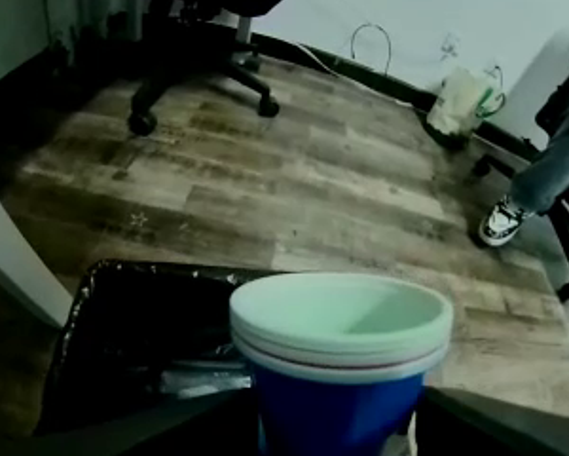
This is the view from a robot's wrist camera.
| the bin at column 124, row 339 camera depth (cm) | 26 |
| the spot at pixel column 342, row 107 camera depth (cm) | 110 |
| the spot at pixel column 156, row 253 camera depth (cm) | 56 |
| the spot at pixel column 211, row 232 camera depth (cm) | 62 |
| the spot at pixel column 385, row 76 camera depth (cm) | 124 |
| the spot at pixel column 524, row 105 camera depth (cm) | 116 |
